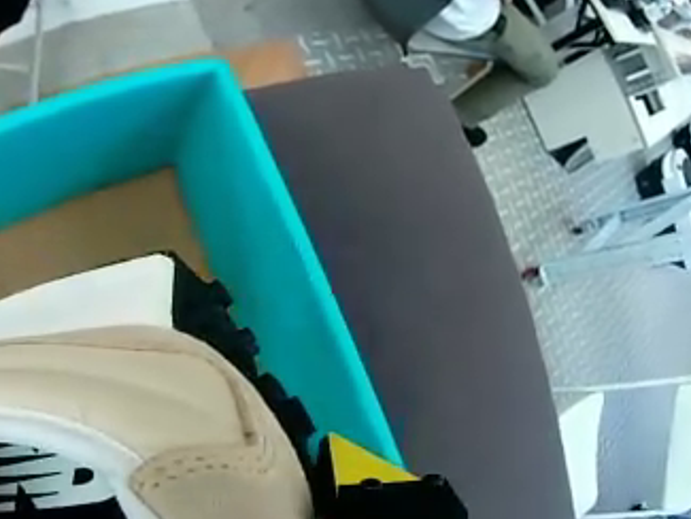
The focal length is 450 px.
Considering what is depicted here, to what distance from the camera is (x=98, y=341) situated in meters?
0.080

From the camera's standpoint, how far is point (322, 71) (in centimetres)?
137.1

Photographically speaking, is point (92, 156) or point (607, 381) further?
point (607, 381)

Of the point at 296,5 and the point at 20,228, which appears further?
the point at 296,5

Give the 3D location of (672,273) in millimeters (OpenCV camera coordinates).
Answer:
(2436, 79, 2662)

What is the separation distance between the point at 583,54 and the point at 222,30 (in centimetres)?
136.7

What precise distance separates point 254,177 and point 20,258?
180mm

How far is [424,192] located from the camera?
438 mm

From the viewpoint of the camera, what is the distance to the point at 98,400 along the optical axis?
0.221ft

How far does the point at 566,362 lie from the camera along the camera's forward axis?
5.800 ft

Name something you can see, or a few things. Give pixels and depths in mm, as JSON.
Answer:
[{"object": "shoe", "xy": [9, 420], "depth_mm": 58}, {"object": "shoebox", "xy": [254, 247], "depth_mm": 237}]

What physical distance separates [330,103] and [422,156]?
10.9 cm

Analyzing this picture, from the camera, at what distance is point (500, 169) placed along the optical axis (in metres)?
1.729

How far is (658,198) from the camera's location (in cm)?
155.4

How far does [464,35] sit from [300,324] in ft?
3.109

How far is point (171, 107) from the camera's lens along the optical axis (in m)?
0.212

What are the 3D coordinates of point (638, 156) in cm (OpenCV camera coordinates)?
(211.6, -73.7, 264.5)

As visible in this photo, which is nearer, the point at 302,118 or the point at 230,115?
the point at 230,115
